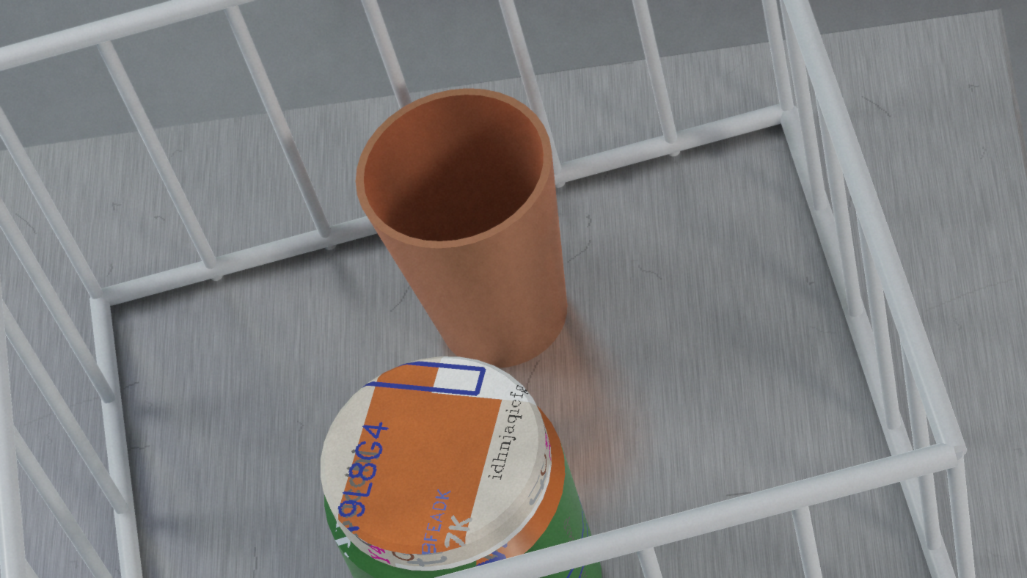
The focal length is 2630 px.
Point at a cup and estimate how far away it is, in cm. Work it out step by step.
Location: (467, 191)
Edges: (381, 238), (558, 220)
Apparent span = √((558 − 381)² + (238 − 220)²) = 178 px
True span ≈ 6.6 cm
Depth = focal length × true span ÷ apparent span = 2630 × 6.6 ÷ 178 = 97.5 cm
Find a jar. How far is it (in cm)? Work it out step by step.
Location: (447, 474)
Edges: (324, 496), (556, 434)
Apparent span = √((556 − 324)² + (496 − 434)²) = 240 px
True span ≈ 8.0 cm
Depth = focal length × true span ÷ apparent span = 2630 × 8.0 ÷ 240 = 87.7 cm
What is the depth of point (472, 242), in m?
0.915
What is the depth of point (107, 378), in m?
1.018
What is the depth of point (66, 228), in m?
1.007
